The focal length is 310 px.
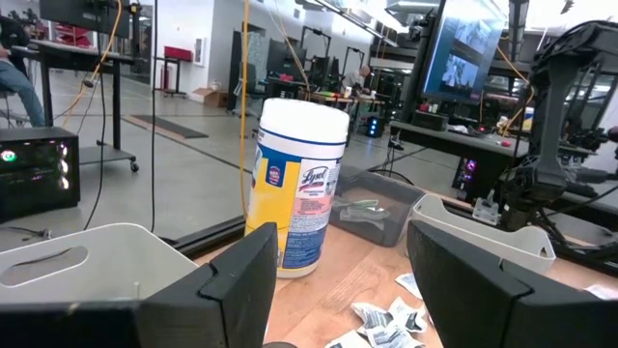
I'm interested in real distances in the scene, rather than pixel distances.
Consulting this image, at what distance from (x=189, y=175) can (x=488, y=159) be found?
244.1 cm

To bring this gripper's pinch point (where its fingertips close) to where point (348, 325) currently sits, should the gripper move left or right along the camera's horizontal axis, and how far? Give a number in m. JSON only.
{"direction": "right", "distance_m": 0.029}

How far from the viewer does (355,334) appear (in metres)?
0.324

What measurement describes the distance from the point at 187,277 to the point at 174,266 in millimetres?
238

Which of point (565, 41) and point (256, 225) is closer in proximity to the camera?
point (256, 225)

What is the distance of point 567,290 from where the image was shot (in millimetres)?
60

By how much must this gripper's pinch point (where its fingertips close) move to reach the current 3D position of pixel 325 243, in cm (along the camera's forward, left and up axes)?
(39.3, -1.3, -8.6)

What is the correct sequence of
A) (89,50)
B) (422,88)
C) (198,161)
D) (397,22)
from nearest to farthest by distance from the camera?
(422,88) < (89,50) < (198,161) < (397,22)

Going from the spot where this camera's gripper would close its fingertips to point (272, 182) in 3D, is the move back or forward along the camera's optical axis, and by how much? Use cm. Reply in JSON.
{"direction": "forward", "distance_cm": 24.8}

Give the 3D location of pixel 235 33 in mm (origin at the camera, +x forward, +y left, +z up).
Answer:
(5507, 1356, 2545)

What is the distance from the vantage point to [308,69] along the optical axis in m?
4.904

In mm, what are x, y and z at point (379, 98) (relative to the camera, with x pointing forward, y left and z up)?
(4842, -1042, 1226)

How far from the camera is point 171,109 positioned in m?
5.367

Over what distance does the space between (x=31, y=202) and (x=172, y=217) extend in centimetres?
77.8

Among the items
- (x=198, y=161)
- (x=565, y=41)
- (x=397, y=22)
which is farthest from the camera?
(x=397, y=22)

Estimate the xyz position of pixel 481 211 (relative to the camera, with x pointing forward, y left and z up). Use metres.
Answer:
(0.733, -0.400, -0.080)

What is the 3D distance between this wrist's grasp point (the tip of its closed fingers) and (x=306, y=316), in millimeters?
266

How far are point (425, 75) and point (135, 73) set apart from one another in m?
5.404

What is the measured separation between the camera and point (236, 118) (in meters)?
5.478

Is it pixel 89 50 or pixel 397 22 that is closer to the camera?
pixel 89 50

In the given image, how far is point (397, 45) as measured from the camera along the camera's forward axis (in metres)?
4.882

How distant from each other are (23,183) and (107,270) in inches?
81.29

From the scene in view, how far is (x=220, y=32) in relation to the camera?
17.648ft

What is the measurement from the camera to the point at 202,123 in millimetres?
4919

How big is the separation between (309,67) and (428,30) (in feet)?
13.436

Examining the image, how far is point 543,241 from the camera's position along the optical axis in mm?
477

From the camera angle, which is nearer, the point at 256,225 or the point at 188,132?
the point at 256,225
